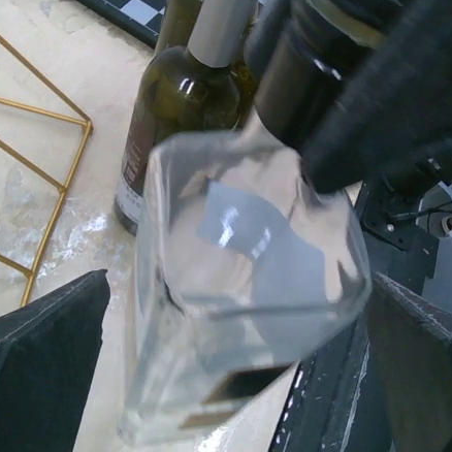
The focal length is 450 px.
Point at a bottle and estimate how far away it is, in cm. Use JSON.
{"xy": [189, 100], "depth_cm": 28.3}
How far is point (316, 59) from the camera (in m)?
0.082
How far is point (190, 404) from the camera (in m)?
0.166
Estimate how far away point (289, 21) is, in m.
0.086
